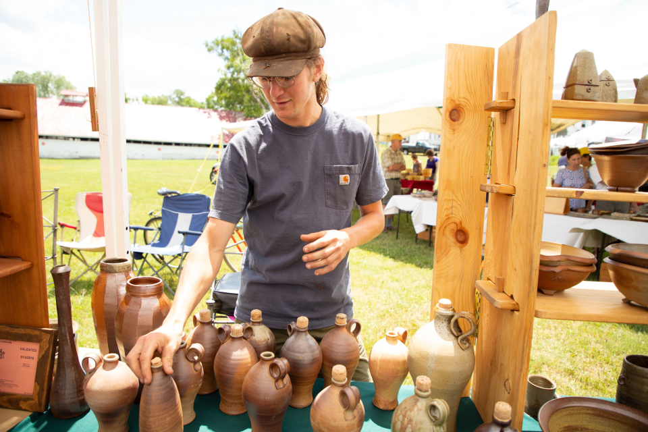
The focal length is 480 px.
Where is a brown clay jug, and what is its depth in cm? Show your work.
Pixel: (109, 300)
Edge pixels: (102, 355), (115, 258)
Span in the image = sqrt((115 - 102)**2 + (355 - 258)**2) = 98 px
True span ~ 28.1 cm
Depth = focal length * true span / span in the image = 480 * 28.1 / 98 = 137.6 cm
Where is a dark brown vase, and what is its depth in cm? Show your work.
Pixel: (68, 355)
Edge pixels: (61, 266), (69, 417)
Span in the image = sqrt((69 - 61)**2 + (417 - 266)**2) = 151 px
True span ~ 39.0 cm
Depth = focal length * true span / span in the image = 480 * 39.0 / 151 = 124.0 cm
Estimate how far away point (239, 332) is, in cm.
119.7
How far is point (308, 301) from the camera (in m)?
1.40
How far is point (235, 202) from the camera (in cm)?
132.2
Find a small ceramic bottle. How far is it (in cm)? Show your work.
Pixel: (302, 362)
Edge pixels: (300, 316), (304, 407)
Span in the image = sqrt((304 - 300)**2 + (407 - 316)**2) = 91 px
True span ~ 22.8 cm
Depth = focal length * true span / span in the image = 480 * 22.8 / 91 = 120.3 cm
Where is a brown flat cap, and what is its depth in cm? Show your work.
Pixel: (282, 43)
Edge pixels: (248, 56), (321, 26)
Span in the image = sqrt((321 - 248)**2 + (56 - 26)**2) = 79 px
True span ~ 20.0 cm
Depth = focal length * true span / span in the image = 480 * 20.0 / 79 = 121.5 cm
